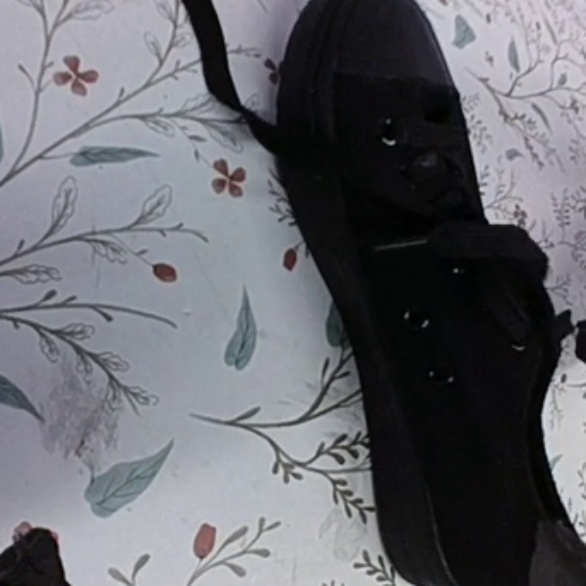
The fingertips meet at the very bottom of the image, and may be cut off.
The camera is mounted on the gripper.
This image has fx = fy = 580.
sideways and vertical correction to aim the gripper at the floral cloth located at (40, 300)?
Left 71 mm, up 15 mm.
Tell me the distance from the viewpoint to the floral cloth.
About 151 mm.
